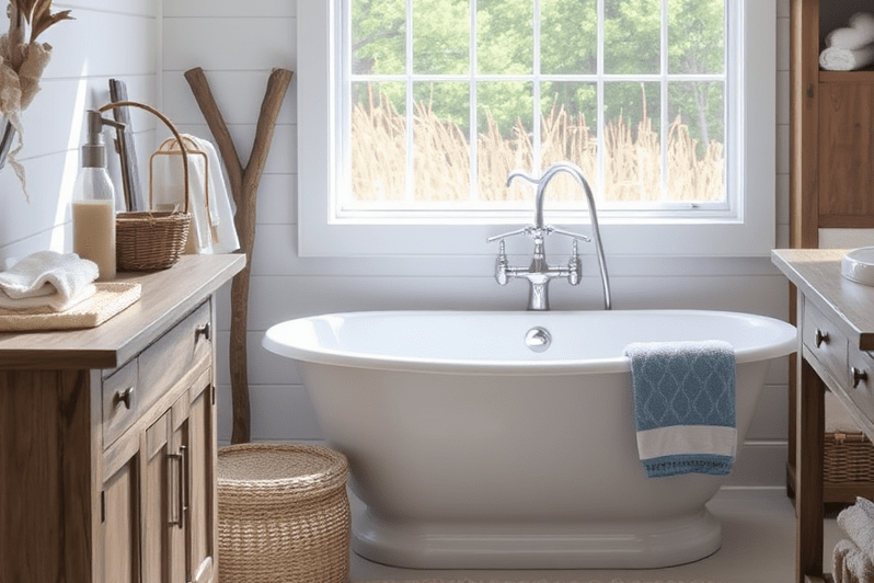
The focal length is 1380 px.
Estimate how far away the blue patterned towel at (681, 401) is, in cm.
354.5
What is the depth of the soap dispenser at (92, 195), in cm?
279.7
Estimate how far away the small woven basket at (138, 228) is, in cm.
290.4
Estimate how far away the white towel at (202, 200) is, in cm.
352.7
